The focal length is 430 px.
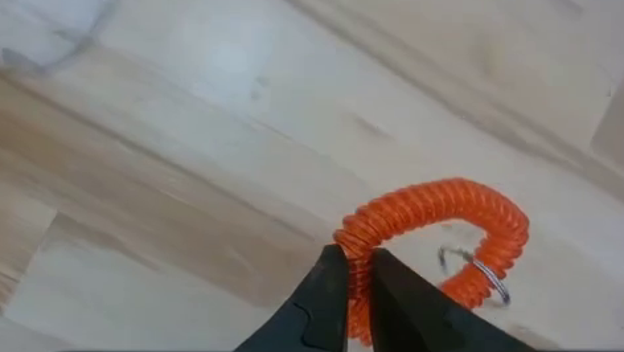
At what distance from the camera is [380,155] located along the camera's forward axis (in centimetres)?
17.9

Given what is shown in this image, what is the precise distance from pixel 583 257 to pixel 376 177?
108mm

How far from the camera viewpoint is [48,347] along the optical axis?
15.9cm

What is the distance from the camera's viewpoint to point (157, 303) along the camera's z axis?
0.166 metres

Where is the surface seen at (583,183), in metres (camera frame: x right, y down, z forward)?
(0.125, 0.003, 0.195)

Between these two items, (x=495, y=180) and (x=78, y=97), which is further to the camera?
(x=495, y=180)

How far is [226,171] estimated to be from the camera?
0.555 ft

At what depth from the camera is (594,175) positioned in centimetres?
19.6

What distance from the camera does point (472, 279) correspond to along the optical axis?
125 millimetres

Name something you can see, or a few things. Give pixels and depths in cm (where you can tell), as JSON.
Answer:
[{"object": "orange spring keychain", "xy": [447, 213], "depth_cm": 11.3}, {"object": "small metal ring", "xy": [496, 285]}]

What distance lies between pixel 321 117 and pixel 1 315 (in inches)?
5.58

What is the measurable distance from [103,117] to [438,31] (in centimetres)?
13.8

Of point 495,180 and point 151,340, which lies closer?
point 151,340

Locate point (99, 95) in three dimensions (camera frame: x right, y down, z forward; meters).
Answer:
(-0.079, -0.030, 0.161)

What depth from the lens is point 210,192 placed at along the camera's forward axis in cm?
16.8

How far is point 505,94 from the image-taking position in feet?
0.616

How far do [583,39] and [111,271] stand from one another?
0.738 ft
